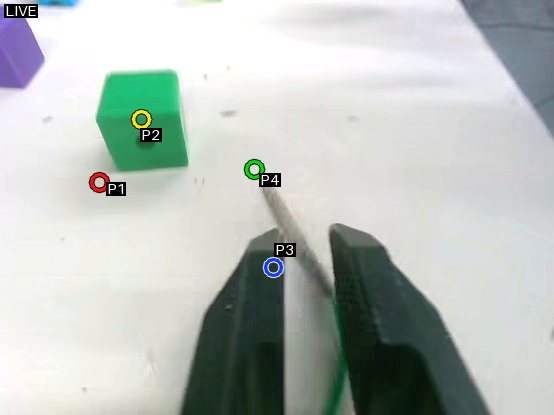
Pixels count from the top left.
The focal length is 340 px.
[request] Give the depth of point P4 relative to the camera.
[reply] about 5.7 inches
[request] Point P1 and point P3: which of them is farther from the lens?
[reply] point P1
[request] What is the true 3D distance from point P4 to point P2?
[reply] about 1.9 inches
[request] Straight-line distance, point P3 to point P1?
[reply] about 3.7 inches
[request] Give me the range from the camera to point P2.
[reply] about 4.8 inches
